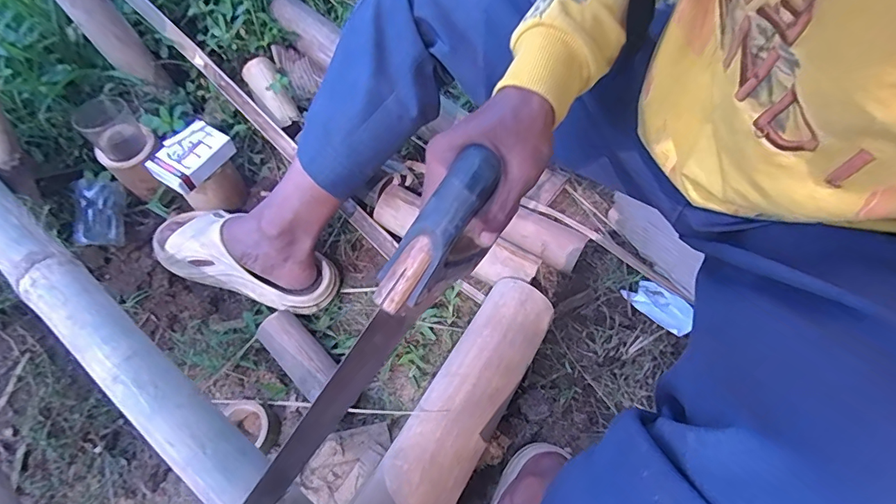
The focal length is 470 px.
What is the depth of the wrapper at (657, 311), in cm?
64.3
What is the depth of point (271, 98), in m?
0.747
